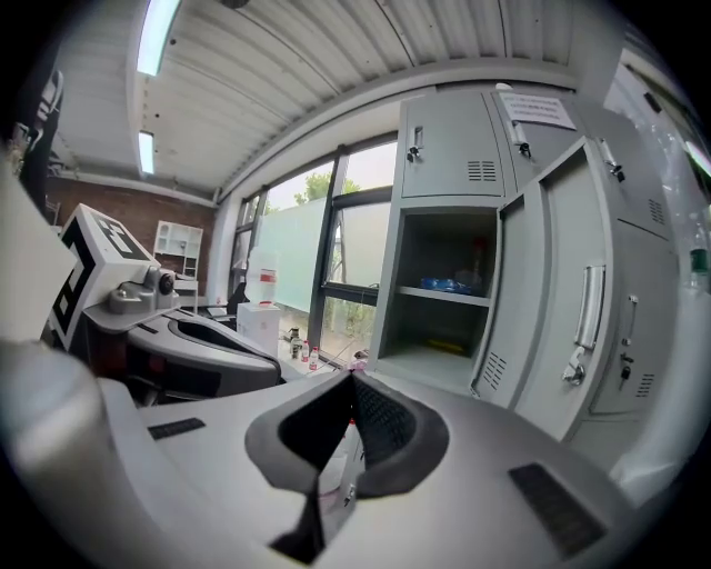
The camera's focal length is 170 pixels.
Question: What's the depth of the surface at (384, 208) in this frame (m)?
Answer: 1.32 metres.

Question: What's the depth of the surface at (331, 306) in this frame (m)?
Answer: 1.61 metres.

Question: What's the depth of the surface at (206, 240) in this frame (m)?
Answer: 3.03 metres.

